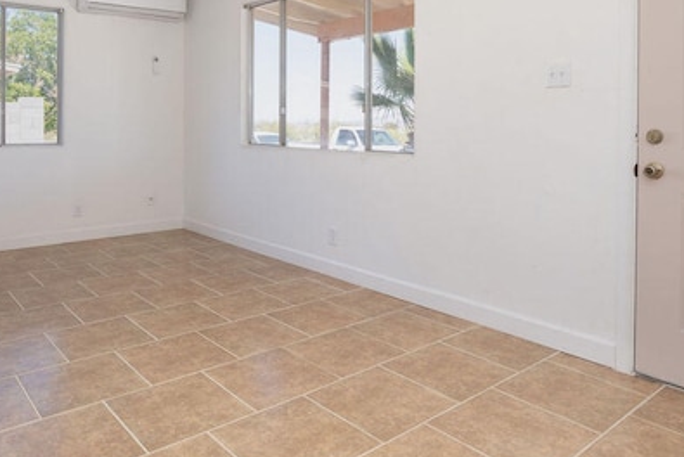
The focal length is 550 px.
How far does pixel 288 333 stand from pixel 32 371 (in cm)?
129

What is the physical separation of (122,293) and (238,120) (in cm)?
209

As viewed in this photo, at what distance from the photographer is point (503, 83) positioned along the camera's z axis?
3.06 m

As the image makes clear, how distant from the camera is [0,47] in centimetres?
457

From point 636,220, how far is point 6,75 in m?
5.01

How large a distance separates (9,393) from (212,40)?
4.00 metres

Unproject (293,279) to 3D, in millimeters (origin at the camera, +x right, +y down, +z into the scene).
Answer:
(-379, 374, 4177)

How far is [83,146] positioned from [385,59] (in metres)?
3.20

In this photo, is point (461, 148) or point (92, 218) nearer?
point (461, 148)

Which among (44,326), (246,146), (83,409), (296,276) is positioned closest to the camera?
(83,409)

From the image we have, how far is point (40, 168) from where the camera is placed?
4939 mm

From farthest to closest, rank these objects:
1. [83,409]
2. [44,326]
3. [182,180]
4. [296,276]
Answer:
1. [182,180]
2. [296,276]
3. [44,326]
4. [83,409]

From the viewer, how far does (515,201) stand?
3083mm

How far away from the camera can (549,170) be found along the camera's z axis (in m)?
2.92

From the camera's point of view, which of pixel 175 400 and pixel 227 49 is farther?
pixel 227 49

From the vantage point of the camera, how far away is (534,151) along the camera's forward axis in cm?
297

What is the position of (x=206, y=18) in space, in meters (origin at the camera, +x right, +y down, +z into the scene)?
(-1.39, -2.16, 5.34)

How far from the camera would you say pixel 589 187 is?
278 cm

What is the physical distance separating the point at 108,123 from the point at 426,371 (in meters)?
4.19

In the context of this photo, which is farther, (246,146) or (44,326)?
(246,146)

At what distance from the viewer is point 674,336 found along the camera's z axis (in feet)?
8.56

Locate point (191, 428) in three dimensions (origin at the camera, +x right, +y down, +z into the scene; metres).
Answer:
(-0.58, 0.75, 2.11)

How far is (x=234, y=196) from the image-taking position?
524cm
